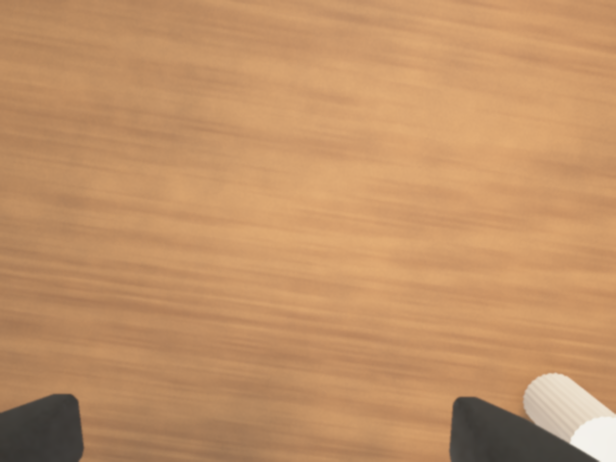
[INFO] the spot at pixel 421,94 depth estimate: 154mm
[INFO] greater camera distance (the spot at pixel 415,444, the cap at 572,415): the spot at pixel 415,444
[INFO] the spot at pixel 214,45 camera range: 151mm
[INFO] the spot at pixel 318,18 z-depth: 150mm
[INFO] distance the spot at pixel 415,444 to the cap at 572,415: 67mm
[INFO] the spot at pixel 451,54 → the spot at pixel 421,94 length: 19mm
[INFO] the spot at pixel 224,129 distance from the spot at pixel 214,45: 32mm
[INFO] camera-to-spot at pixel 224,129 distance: 156mm
